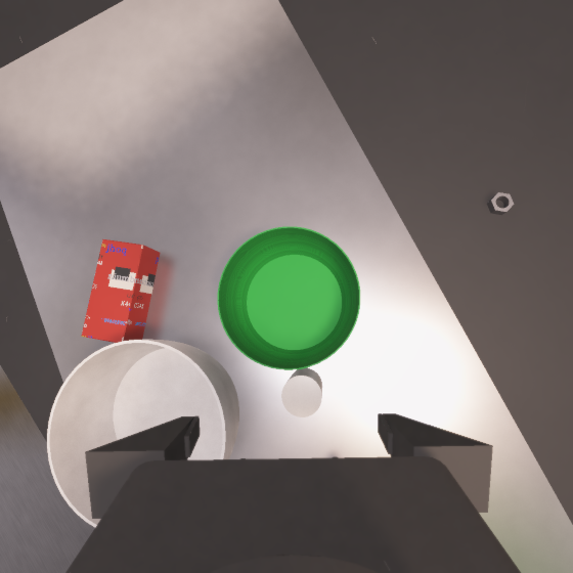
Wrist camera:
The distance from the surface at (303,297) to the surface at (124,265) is 159 mm.
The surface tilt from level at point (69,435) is 87 deg.
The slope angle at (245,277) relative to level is 70 deg.
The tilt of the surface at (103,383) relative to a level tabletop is 82 deg.
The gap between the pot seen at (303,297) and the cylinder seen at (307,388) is 5 mm.
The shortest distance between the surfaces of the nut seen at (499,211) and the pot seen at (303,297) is 139 mm.
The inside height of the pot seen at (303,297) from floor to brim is 50 mm.
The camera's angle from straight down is 9 deg.
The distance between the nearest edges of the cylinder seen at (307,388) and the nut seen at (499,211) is 207 mm.
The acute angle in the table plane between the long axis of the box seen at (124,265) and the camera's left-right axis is 81 deg.
